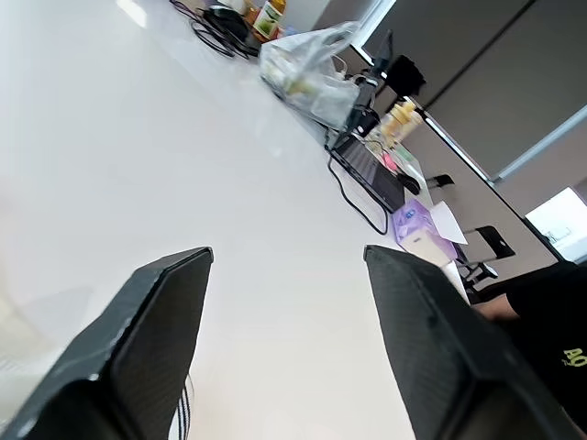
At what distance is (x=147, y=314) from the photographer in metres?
0.06

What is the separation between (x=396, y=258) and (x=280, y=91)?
2.160 feet

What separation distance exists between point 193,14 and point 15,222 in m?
0.67

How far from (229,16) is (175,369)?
81.3 cm

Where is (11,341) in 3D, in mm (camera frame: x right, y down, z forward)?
(-129, 48, 125)

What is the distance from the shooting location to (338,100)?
64.0 cm

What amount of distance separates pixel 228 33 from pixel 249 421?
77.1 centimetres

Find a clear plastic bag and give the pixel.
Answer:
(306,70)

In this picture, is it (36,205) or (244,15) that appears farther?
(244,15)

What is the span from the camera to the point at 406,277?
0.07 metres

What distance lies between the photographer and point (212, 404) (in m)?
0.17

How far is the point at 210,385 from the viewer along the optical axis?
0.565 feet

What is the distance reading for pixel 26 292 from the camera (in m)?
0.14

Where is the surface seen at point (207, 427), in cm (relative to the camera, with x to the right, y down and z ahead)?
(-4.8, 10.8, 15.7)

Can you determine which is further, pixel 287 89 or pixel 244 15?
pixel 244 15

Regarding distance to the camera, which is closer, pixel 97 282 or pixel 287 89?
pixel 97 282

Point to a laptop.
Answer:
[368, 166]

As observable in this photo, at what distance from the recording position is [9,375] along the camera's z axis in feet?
0.38

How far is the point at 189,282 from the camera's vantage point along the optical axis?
8.3 cm
